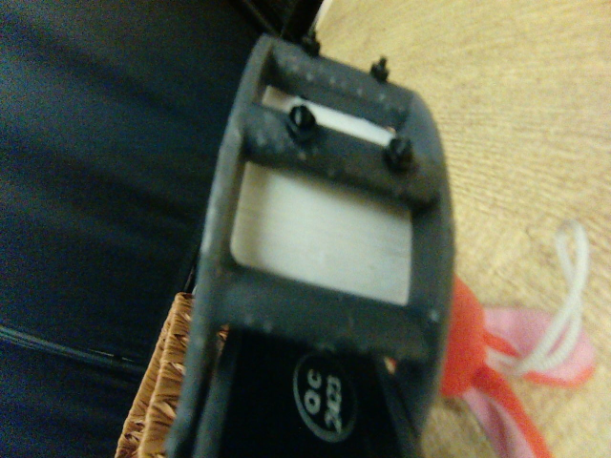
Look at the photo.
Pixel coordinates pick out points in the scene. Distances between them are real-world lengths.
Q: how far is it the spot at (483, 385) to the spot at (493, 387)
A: 0.3 cm.
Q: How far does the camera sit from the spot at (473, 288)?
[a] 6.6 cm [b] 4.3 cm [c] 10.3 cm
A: [c] 10.3 cm
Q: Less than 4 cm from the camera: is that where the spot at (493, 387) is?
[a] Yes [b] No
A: [b] No
